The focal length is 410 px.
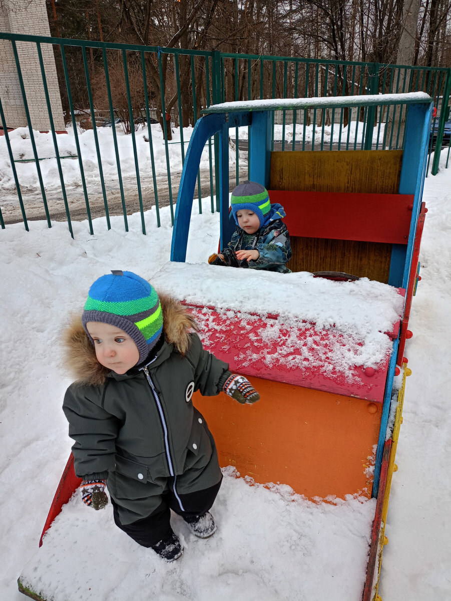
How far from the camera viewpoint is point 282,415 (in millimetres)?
1581

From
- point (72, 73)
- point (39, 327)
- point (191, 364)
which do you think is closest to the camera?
point (191, 364)

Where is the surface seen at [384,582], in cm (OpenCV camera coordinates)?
(57, 102, 146)

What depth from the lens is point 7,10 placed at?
16406 mm

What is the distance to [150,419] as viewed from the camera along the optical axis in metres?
1.30

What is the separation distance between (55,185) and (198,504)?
28.3ft

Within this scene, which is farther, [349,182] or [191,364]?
[349,182]

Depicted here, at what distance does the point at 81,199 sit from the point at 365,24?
13492mm

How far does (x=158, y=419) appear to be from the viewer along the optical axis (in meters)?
1.31

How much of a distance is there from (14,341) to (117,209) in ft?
12.4

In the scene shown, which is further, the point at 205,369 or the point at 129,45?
the point at 129,45

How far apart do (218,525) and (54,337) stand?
5.79 ft

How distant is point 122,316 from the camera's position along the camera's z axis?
1.17 m

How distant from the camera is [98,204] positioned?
6570 mm

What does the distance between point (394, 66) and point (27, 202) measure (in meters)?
6.43

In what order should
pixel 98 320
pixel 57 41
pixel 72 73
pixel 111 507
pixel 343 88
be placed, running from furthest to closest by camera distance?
pixel 72 73
pixel 343 88
pixel 57 41
pixel 111 507
pixel 98 320

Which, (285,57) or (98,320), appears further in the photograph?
(285,57)

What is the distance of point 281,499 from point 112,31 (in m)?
17.1

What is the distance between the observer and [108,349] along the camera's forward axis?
1.19 metres

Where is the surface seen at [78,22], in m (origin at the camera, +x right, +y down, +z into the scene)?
(-9.26, -17.47, 25.55)

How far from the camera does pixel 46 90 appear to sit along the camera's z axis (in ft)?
11.9

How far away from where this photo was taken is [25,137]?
579 inches

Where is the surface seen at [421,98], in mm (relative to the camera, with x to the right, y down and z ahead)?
(994, -1024, 2057)
